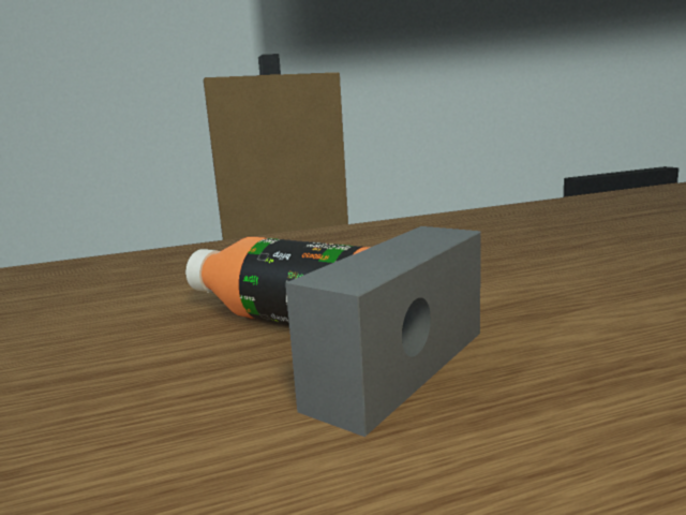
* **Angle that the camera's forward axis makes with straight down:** 75 deg
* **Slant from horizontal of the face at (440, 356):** 90 deg
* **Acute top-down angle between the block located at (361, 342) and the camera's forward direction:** 37 deg
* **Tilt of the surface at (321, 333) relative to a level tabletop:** 90 deg
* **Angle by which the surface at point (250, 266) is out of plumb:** 35 deg
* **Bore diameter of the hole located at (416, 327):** 28 mm
